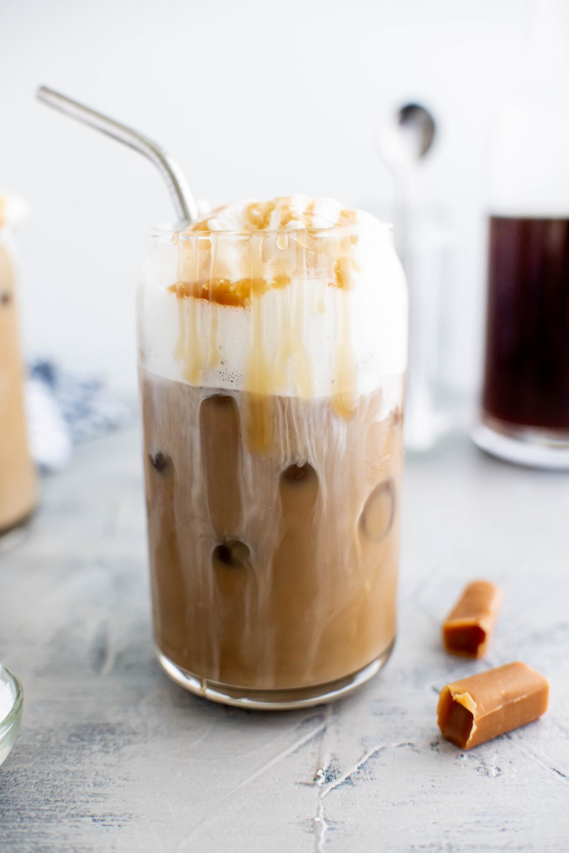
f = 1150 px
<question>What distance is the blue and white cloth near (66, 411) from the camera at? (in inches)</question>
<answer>about 22.8 in</answer>
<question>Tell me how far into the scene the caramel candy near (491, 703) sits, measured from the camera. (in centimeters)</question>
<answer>about 31.2 cm</answer>
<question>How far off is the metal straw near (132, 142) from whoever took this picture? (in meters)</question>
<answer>about 0.329 m</answer>
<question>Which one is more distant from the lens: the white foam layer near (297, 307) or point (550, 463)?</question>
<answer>point (550, 463)</answer>
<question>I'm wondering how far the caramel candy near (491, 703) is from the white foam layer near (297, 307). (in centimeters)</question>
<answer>about 11.9 cm</answer>
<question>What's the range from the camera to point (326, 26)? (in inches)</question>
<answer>about 23.4 in</answer>
